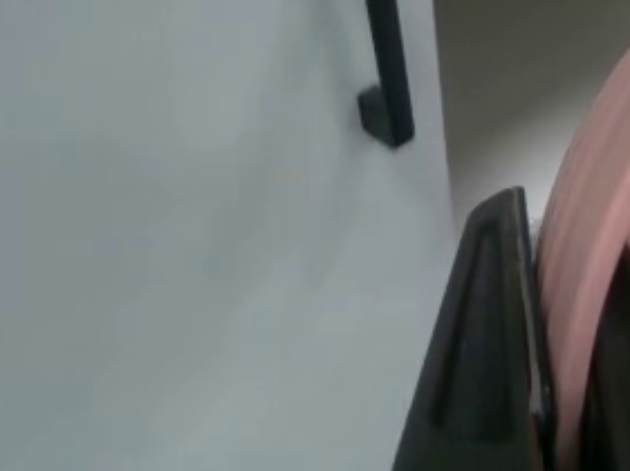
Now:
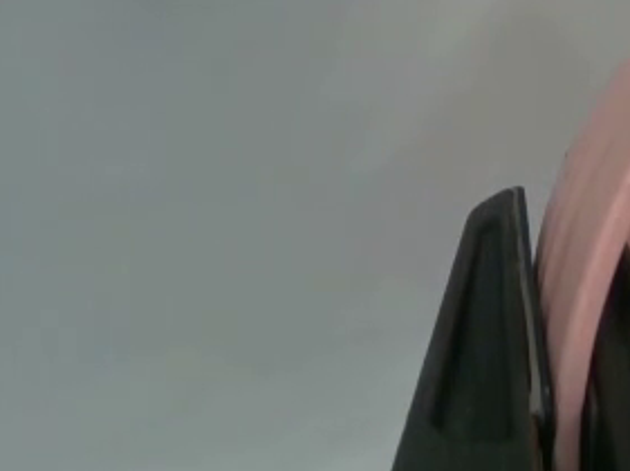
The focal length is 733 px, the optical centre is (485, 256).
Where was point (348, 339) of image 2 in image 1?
[80, 298]
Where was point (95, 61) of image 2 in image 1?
out of view
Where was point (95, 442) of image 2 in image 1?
out of view
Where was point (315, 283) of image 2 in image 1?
[16, 256]
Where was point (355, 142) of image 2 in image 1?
out of view
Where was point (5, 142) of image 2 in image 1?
out of view
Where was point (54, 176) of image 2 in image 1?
out of view
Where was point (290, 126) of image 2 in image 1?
out of view
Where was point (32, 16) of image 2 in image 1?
out of view
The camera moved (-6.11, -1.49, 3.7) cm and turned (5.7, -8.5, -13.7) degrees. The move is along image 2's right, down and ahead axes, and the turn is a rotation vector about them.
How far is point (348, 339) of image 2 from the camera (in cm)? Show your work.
In image 1: (80, 298)
Lens distortion: small
With the camera's turn undone = (80, 298) rotated by (-5.7, 8.5, 13.7) degrees = (203, 287)
Disparity in x = 203 - 348 = -145 px
Pixels from centre = 203 - 485 = -282 px
Depth = (focal length · move right - pixels from centre · move ahead) / disparity = (733 · (-6.11) - (-282) · 3.7) / (-145) = (-4478.63 - (-1043.4)) / (-145) = -3435.23 / (-145) = 23.7 cm
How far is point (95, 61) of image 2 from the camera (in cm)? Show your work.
In image 1: out of view, so can't triangulate
Estimated depth ≈ 13.9 cm
